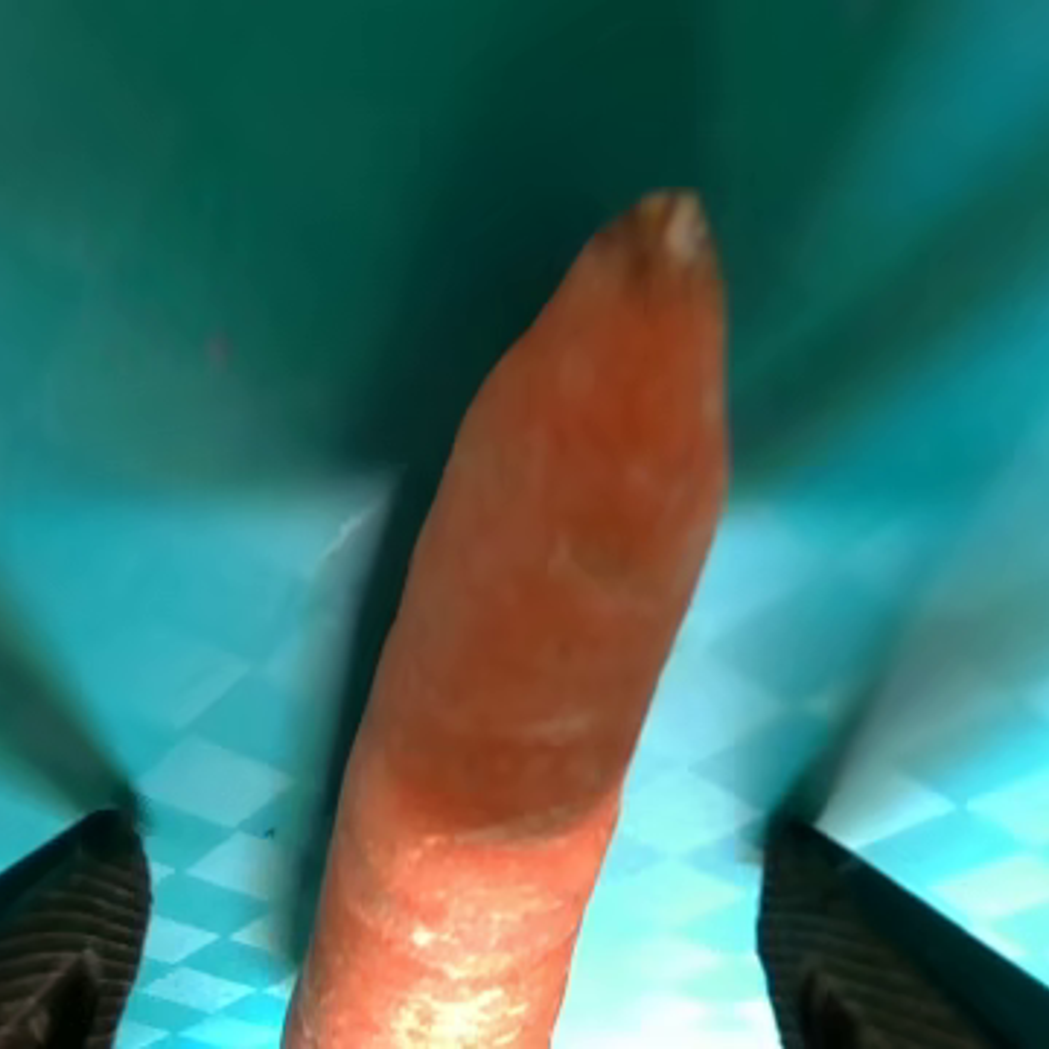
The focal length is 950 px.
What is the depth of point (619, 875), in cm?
10.3
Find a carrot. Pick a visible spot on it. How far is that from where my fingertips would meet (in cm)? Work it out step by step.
Where the fingertips would meet: at (449, 862), depth ≈ 9.5 cm
Carrot: at (566, 534), depth ≈ 4.6 cm
Ahead = object depth - fingertip depth = 4.6 - 9.5 = -4.9 cm
Right of the fingertips ≈ 0.6 cm
Down from the fingertips ≈ -3.3 cm
Distance = √(ahead² + right² + down²) = √((-4.9)² + 0.6² + (-3.3)²) = 5.9 cm
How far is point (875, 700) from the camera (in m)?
0.079
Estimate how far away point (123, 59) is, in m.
0.046
